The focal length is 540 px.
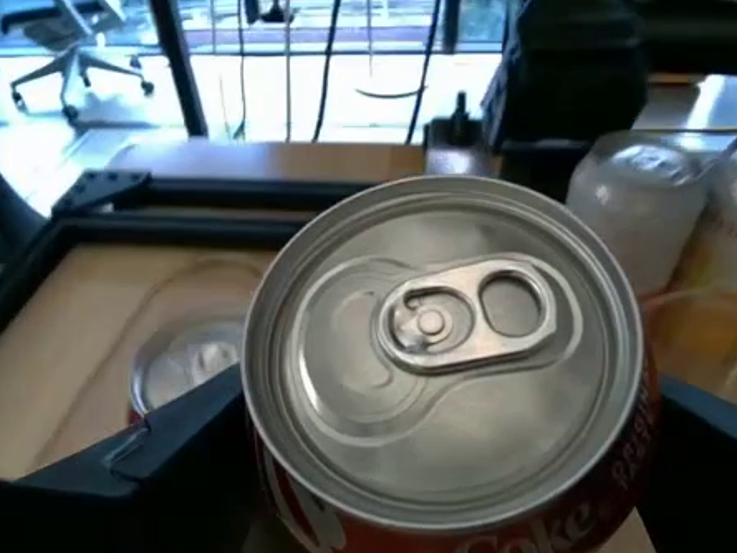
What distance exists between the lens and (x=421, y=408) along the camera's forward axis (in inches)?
2.84

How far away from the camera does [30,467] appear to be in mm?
277

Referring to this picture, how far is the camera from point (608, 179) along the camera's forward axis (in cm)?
25.9

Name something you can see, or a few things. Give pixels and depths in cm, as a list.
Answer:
- red can (444, 360): 7.2 cm

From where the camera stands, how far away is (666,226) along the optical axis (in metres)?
0.26

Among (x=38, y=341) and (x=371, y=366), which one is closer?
(x=371, y=366)

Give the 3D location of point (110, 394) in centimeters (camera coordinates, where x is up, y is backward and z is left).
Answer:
(-6.9, -31.2, 15.1)

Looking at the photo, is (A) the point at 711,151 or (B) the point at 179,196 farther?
(B) the point at 179,196

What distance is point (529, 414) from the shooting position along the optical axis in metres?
0.07

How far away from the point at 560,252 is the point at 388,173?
40.9 centimetres

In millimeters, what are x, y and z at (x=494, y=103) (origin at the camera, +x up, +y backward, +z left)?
(113, -353, -82)

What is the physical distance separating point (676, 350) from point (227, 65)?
101.67 inches

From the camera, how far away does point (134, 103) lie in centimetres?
256.4

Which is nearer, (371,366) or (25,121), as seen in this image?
(371,366)

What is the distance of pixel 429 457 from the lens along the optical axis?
0.07m

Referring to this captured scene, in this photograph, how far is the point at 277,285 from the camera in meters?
0.08

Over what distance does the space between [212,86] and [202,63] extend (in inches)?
7.08

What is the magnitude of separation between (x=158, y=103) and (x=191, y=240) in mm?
2436
